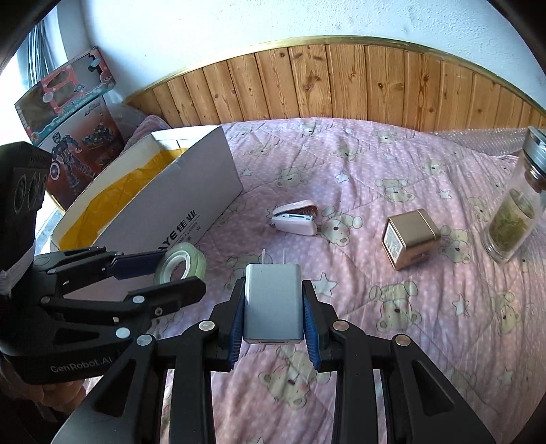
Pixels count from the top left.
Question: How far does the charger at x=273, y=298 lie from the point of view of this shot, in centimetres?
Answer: Depth: 10.2 cm.

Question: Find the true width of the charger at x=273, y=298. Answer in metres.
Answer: I'd say 0.029 m.

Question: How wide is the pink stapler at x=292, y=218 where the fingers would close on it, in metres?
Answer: Roughly 0.053 m.

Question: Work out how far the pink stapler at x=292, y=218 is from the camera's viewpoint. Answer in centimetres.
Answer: Its depth is about 26.0 cm.

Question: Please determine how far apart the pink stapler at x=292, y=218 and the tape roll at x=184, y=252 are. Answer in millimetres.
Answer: About 149 mm apart.

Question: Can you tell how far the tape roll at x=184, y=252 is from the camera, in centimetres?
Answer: Estimated at 14.7 cm.

